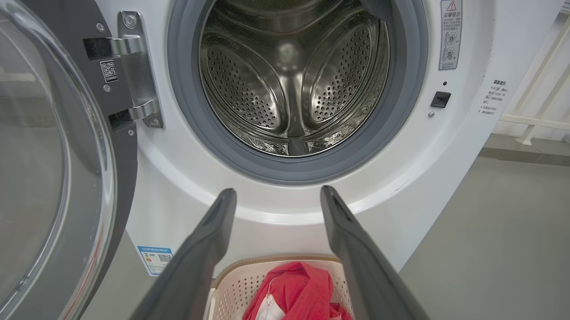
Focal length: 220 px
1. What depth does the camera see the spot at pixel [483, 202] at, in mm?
789 mm
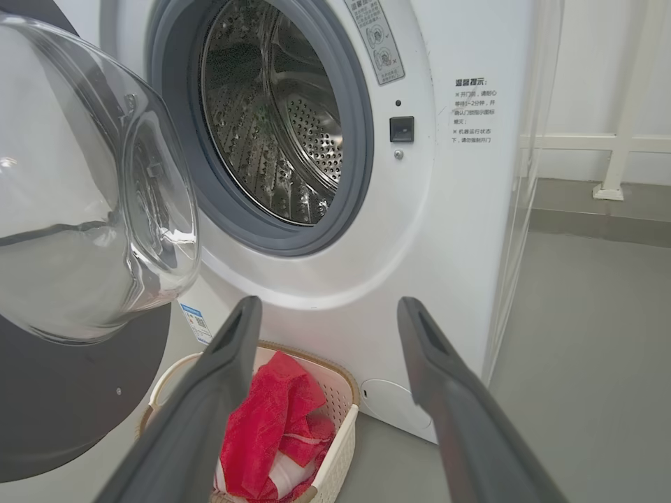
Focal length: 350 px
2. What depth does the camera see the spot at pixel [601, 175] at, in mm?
919 mm
